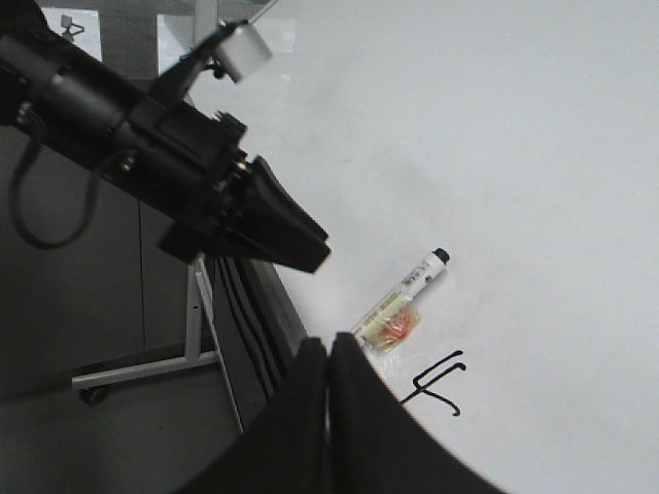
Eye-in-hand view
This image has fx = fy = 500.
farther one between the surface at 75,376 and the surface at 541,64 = the surface at 75,376
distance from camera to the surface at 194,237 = 269 mm
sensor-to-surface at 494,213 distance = 404 mm
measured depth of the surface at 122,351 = 1304 mm
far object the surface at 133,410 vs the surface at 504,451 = the surface at 133,410
